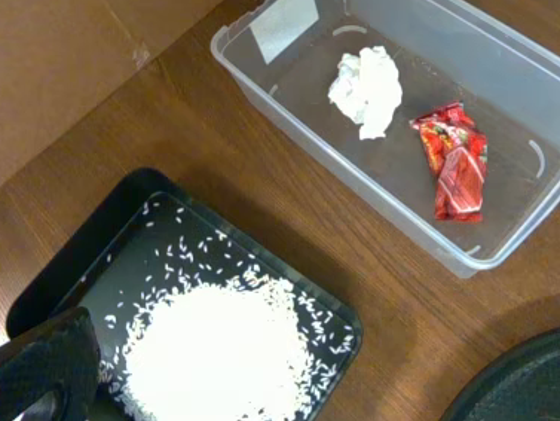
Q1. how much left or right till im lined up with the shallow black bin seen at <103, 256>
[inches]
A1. left by 8.8 in

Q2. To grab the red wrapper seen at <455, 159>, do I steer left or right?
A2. right

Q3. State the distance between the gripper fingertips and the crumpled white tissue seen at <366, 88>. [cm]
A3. 40.4 cm

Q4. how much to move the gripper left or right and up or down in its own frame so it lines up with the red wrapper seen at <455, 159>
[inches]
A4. right by 4.2 in and down by 4.7 in

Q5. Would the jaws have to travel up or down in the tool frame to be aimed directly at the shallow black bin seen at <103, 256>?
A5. down

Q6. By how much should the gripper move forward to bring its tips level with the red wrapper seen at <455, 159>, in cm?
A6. 32.0 cm

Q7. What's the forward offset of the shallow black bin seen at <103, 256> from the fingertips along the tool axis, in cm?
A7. 30.0 cm

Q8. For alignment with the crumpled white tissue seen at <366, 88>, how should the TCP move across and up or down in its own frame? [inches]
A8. right by 1.1 in and down by 3.0 in

